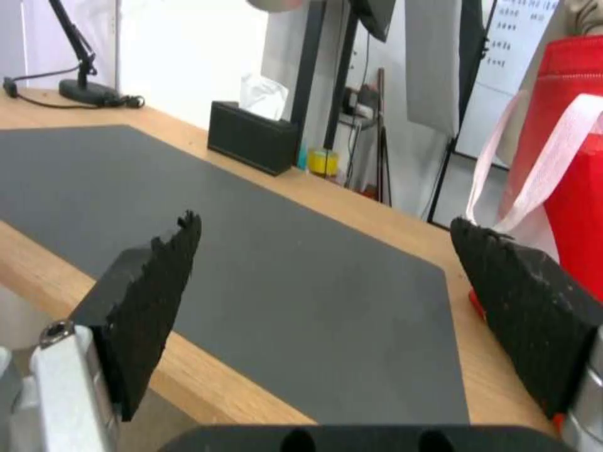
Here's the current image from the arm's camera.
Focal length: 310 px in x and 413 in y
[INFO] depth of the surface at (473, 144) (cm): 254.2
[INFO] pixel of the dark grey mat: (252, 251)
